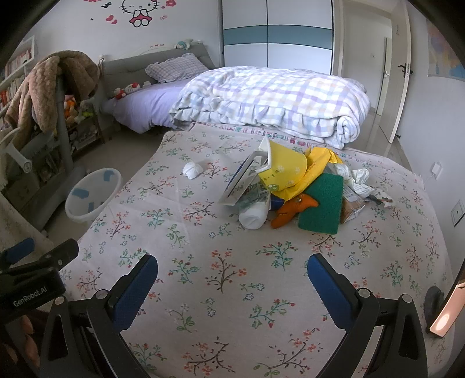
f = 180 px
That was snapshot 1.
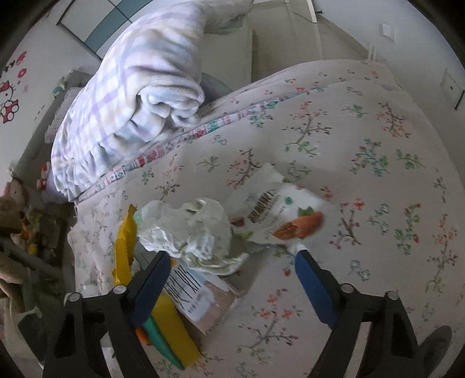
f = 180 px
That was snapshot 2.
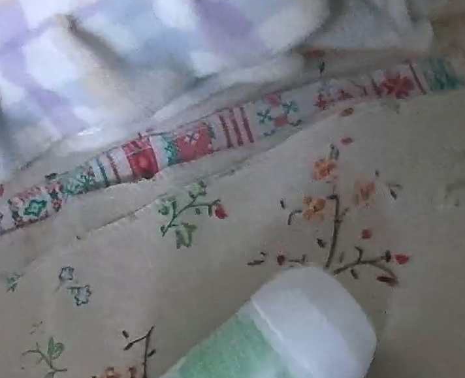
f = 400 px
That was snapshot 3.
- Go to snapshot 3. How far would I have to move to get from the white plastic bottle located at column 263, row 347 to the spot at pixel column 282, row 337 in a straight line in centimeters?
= 0.5
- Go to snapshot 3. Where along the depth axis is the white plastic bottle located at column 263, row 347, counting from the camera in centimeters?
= 9.4
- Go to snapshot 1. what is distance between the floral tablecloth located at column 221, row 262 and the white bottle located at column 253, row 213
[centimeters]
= 7.8
